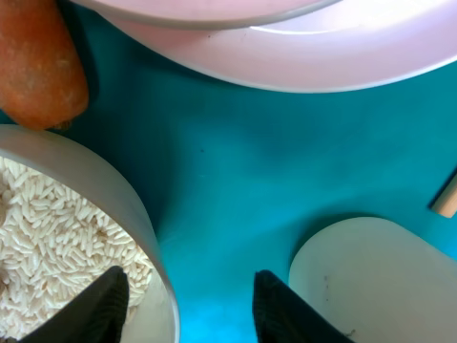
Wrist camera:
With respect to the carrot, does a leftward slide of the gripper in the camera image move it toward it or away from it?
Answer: toward it
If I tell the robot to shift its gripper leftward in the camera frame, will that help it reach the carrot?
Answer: yes
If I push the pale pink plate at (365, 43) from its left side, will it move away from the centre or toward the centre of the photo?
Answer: away from the centre
